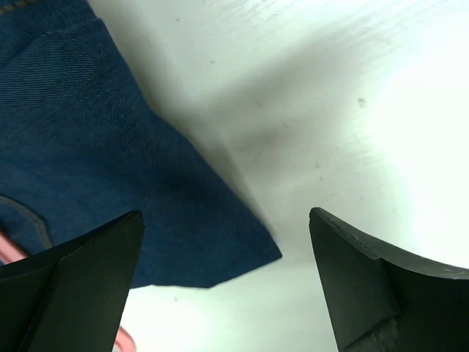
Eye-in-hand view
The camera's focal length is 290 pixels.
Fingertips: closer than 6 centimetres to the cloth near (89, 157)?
No
